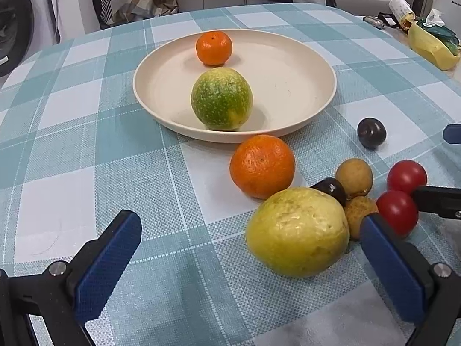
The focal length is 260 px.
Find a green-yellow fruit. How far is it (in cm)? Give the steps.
Position in the image: (222, 95)
Endpoints: (199, 76), (244, 122)
Apparent size = √((244 − 199)² + (122 − 76)²) = 64 px
True size ≈ 4.7 cm
Distance from the camera = focal length × true size ÷ apparent size = 260 × 4.7 ÷ 64 = 19.1 cm
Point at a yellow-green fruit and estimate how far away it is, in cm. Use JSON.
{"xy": [298, 232], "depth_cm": 11.0}
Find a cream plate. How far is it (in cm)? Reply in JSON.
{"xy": [293, 83], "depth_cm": 27.4}
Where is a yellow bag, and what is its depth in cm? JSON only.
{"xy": [421, 40], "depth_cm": 55.0}
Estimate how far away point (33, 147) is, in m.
0.19
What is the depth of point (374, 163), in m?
0.20
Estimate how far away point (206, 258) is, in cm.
14.1
